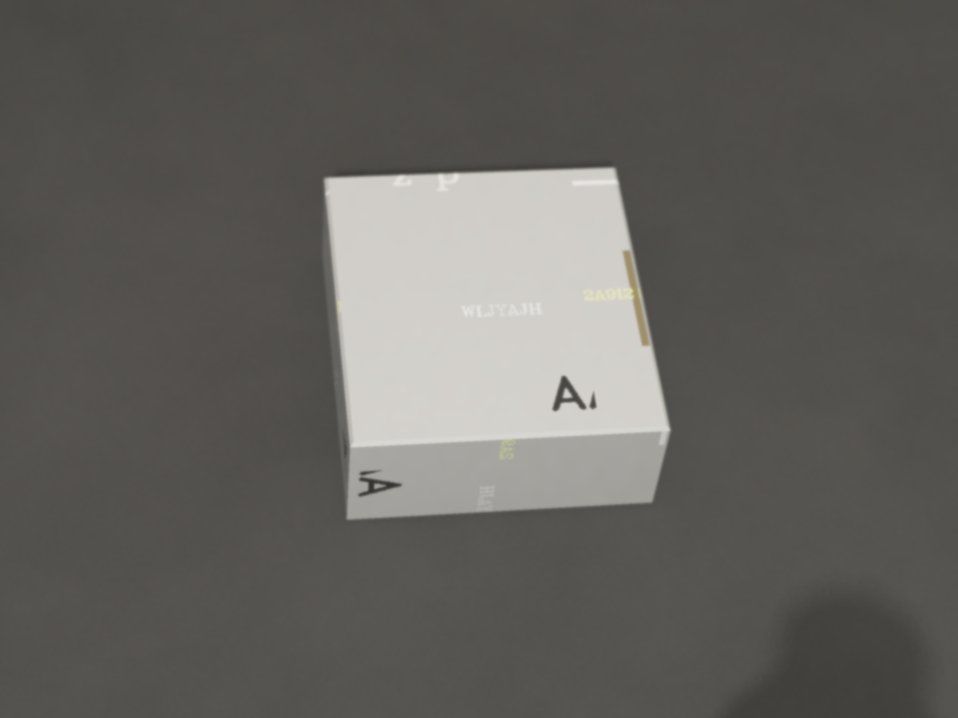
How far is the box seen at <488, 344> from me, looking through this camera?
A) 24.9 cm
B) 13.4 cm
C) 86.2 cm
D) 46.3 cm
Answer: D
Given 20 cm, is the spot at pixel <655, 421> nearer the camera than that?
A) No
B) Yes
Answer: A
i need the depth for the spot at pixel <457, 546>
A) 46.5 cm
B) 22.1 cm
C) 5.0 cm
D) 10.5 cm
Answer: A
How far from the camera would you say the spot at pixel <630, 426> is?
A) 45.2 cm
B) 78.6 cm
Answer: A
Compute the depth of the spot at pixel <209, 221> in camera coordinates.
A) 51.8 cm
B) 30.7 cm
Answer: A
Depth of the spot at pixel <38, 540> from the viewer?
A) 25.3 cm
B) 14.0 cm
C) 45.8 cm
Answer: C
Depth reading at the spot at pixel <608, 386>?
A) 10.0 cm
B) 45.8 cm
C) 4.7 cm
D) 21.4 cm
Answer: B
